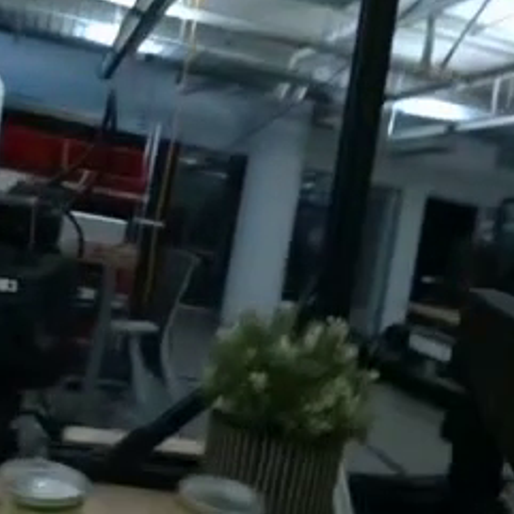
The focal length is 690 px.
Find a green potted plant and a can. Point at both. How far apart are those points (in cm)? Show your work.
Green potted plant: at (286, 380), depth ~ 62.5 cm
Can: at (41, 489), depth ~ 47.0 cm
Offset in the image plane ~ 19.7 cm
Depth offset = 62.5 - 47.0 = 15.5 cm
Straight-line distance = sqrt(offset in the image plane**2 + depth offset**2) = sqrt(19.7**2 + 15.5**2) = 25.1 cm
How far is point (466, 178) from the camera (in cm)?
442.6
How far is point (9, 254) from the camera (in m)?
0.619
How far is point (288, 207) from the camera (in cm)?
462.3
